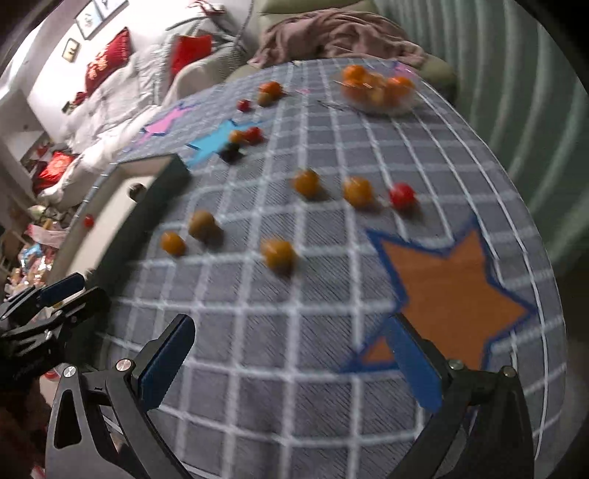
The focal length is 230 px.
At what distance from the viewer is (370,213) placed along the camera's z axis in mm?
171

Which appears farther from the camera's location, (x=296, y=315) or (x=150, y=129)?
(x=150, y=129)

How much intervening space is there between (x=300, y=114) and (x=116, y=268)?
0.307 metres

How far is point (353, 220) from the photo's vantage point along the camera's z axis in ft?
0.560

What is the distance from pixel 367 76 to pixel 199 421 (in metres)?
0.401

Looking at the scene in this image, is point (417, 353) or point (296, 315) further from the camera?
point (296, 315)

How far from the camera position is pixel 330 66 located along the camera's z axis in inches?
15.88

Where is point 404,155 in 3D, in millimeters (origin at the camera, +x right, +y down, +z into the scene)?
(119, -99, 196)

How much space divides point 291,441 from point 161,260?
0.191 meters

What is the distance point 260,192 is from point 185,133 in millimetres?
278

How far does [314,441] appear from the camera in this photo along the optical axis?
0.097 metres

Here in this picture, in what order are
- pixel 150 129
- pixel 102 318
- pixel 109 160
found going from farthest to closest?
pixel 109 160 > pixel 150 129 > pixel 102 318

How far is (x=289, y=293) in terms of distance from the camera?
0.499ft

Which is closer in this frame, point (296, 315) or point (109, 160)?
point (296, 315)

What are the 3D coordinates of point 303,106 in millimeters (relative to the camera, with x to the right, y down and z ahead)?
(22, -220, 294)

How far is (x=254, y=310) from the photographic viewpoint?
0.497 ft

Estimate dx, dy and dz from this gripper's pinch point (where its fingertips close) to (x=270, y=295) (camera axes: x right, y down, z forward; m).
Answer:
(-0.014, -0.006, 0.025)

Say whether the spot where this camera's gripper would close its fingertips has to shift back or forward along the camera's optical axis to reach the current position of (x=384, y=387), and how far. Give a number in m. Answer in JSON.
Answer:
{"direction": "back", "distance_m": 0.022}

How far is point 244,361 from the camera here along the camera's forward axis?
0.135 m

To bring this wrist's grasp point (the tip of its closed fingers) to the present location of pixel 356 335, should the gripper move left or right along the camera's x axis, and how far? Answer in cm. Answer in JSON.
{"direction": "right", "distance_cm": 4.0}

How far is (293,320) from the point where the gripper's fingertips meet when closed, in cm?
1.5

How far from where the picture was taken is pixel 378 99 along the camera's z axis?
0.729 feet

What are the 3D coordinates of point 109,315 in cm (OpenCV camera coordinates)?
(-19.4, 6.9, 18.1)

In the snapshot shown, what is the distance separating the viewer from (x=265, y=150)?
9.73 inches

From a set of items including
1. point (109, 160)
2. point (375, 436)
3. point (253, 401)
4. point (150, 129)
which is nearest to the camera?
point (375, 436)

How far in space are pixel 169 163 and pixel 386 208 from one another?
24.3cm

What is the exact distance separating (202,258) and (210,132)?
9.83 inches
